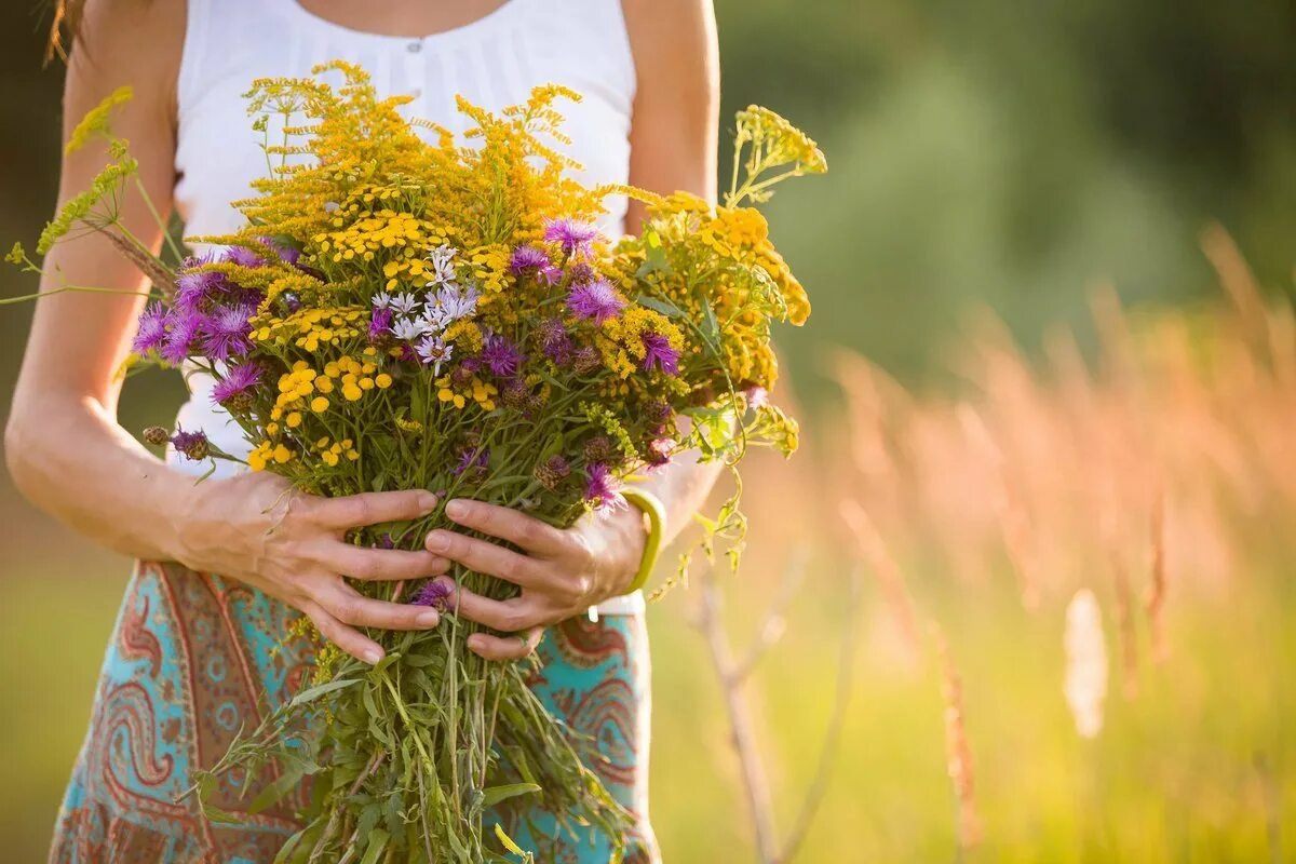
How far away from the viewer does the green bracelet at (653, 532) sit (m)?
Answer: around 1.318 m
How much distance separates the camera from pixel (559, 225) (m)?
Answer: around 1.170 m
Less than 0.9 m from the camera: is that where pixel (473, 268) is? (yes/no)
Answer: no
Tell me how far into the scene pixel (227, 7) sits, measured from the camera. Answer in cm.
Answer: around 140.6 cm
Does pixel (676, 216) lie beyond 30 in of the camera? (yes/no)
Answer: yes
